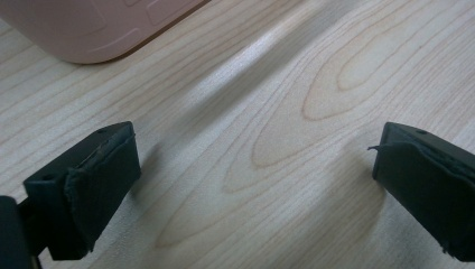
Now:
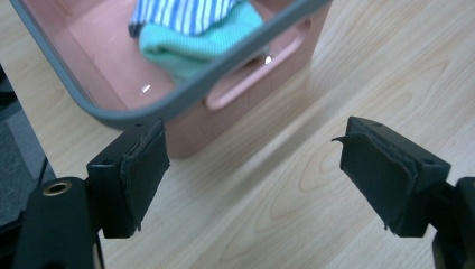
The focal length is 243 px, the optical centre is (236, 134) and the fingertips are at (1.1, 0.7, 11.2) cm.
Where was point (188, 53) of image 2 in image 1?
out of view
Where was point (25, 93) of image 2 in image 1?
out of view
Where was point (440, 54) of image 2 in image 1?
out of view
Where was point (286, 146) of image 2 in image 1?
[280, 48]
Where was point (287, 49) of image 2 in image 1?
out of view
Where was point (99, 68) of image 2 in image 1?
out of view
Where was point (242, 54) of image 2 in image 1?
out of view
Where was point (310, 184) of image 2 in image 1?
[322, 109]
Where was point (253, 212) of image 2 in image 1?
[221, 156]
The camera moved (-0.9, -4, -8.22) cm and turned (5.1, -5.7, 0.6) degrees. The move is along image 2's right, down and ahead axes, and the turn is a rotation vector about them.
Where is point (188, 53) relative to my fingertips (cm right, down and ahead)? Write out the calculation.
In image 1: out of view, so can't triangulate
Depth ≈ 19.5 cm
Right of the camera = (x - centre x) * depth / focal length = (188 - 236) * 19.5 / 243 = -3.9 cm
Down from the camera = (y - centre y) * depth / focal length = (53 - 134) * 19.5 / 243 = -6.5 cm
Offset = (right, down, depth) - fingertips = (-3.9, -6.5, 19.5) - (1.1, 0.7, 11.2) = (-5.0, -7.2, 8.3) cm
Would closing now pinch that exact spot? no
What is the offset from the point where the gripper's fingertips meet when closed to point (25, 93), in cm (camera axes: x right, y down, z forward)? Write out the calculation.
In image 1: out of view, so can't triangulate
Depth ≈ 24.6 cm
Right of the camera ≈ -21.6 cm
Down from the camera ≈ -4.1 cm
Offset = (right, down, depth) - fingertips = (-21.6, -4.1, 24.6) - (1.1, 0.7, 11.2) = (-22.7, -4.8, 13.4) cm
Would closing now pinch that exact spot? no
